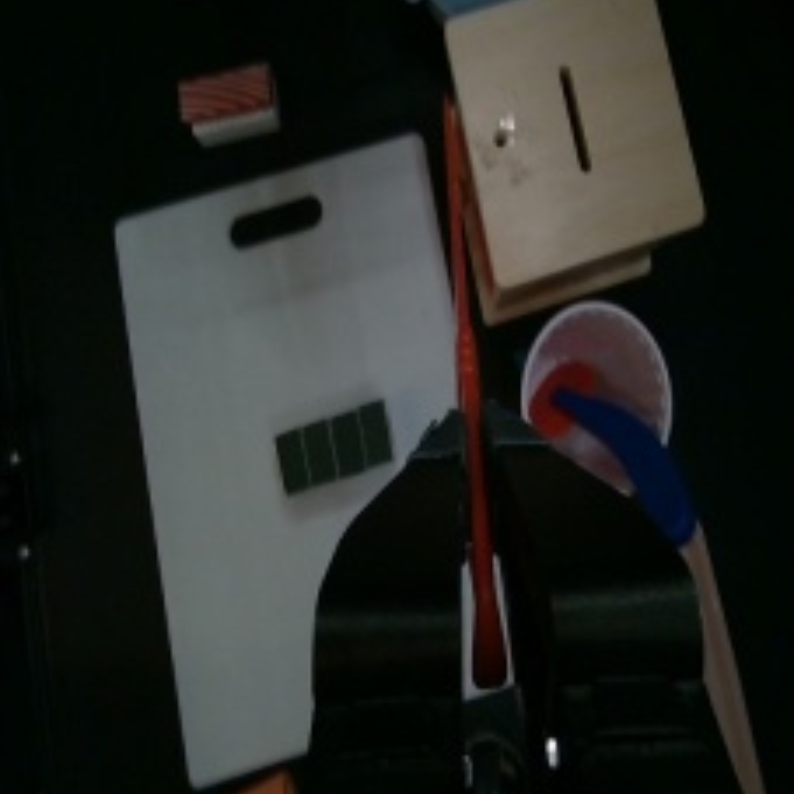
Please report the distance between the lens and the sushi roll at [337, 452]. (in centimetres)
45.8 centimetres or so.
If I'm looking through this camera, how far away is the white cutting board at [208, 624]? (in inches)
I'd estimate 17.8 inches.
